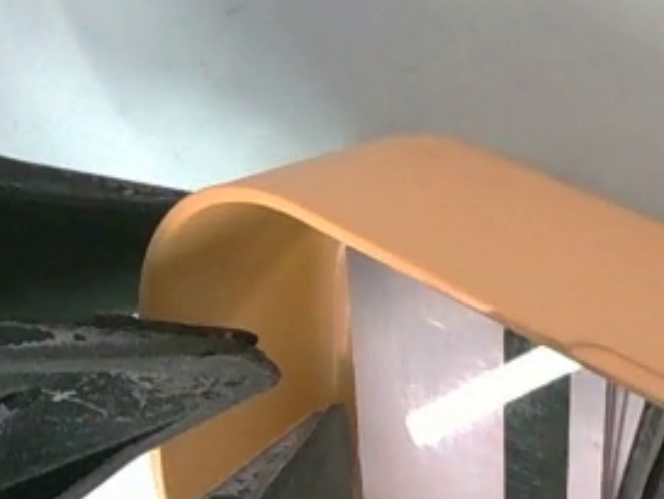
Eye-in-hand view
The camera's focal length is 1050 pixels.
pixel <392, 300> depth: 17 centimeters
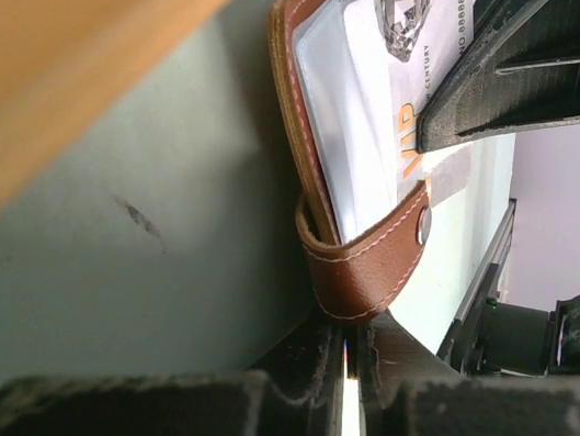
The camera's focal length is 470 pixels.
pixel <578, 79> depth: 17 centimeters
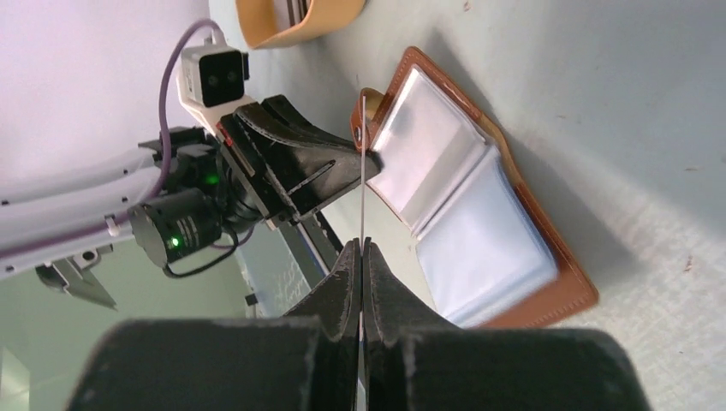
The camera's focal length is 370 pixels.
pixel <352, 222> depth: 35 centimeters
